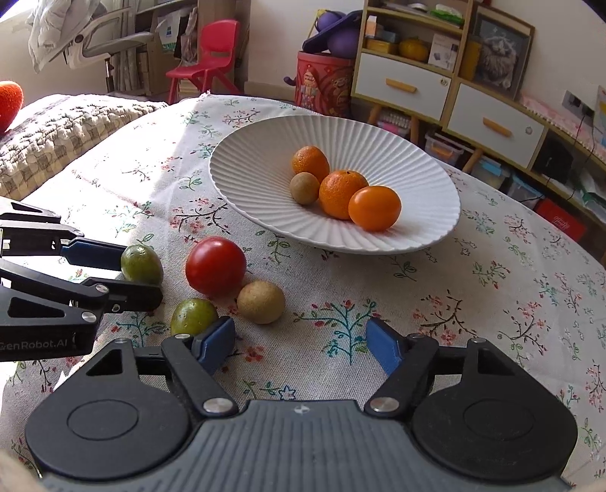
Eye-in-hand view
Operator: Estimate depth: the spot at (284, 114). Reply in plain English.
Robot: The spot at (284, 114) is at a depth of 37.3 cm.
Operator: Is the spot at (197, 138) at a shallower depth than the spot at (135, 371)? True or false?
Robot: False.
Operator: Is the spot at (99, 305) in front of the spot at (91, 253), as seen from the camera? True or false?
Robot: True.
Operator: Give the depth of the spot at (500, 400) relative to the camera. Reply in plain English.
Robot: Seen from the camera, the spot at (500, 400) lies at a depth of 4.8 cm.
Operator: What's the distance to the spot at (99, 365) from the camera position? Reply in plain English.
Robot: The range from the camera to the spot at (99, 365) is 6.5 cm.
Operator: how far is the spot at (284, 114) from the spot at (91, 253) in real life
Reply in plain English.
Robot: Between the spot at (91, 253) and the spot at (284, 114), the distance is 32.6 cm.
